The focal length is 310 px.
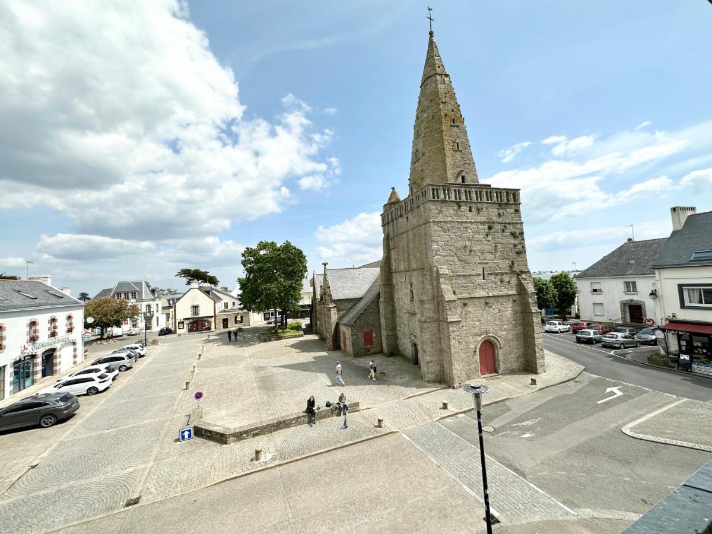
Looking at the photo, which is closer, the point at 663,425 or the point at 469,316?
the point at 663,425

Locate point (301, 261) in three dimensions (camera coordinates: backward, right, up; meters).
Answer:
(-39.25, -6.86, 0.71)

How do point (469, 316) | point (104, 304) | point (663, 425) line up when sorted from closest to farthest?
point (663, 425) → point (469, 316) → point (104, 304)

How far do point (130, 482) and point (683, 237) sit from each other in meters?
35.3

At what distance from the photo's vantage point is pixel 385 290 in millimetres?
25203

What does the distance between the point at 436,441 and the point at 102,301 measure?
45486mm

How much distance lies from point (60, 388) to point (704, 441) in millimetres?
32405

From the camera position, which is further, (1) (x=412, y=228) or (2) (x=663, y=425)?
(1) (x=412, y=228)

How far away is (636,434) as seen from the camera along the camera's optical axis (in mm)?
12141

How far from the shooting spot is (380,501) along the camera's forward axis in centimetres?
909

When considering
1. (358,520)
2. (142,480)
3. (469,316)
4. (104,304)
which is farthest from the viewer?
(104,304)

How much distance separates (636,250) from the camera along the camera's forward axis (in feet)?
118

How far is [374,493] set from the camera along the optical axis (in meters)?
9.41

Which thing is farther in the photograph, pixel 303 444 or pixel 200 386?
pixel 200 386

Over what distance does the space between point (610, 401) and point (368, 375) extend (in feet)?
42.0

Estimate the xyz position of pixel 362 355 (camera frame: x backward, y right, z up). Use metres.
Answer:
(-25.34, 0.56, -7.24)

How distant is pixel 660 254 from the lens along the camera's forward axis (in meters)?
23.3

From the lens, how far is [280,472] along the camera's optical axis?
1071 centimetres

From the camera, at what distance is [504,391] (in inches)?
668

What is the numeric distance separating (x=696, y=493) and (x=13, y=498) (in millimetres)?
16559

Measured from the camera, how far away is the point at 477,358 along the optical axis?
18891mm

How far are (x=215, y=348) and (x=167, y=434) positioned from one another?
67.0ft

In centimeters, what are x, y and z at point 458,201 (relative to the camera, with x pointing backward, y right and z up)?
(-1927, 638, 407)
